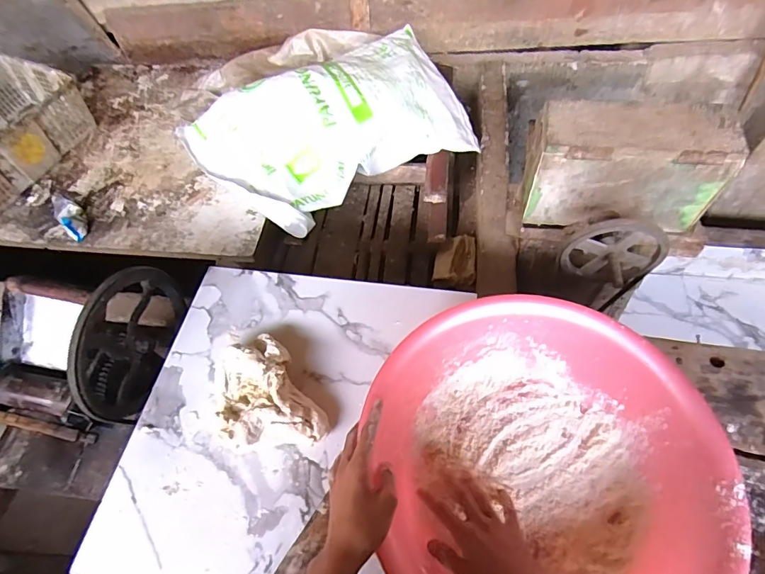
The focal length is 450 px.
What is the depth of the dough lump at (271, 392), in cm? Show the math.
Endpoints: (214, 414), (326, 414)
True span ≈ 16.3 cm
Apparent span = 326 − 214 = 112 px
Distance = focal length × true span / apparent span = 450 × 16.3 / 112 = 65.5 cm
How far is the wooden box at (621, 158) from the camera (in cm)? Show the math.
Endpoints: (526, 155), (743, 166)
True span ≈ 44.4 cm
Apparent span = √((743 − 526)² + (166 − 155)²) = 217 px
Distance = focal length × true span / apparent span = 450 × 44.4 / 217 = 92.1 cm
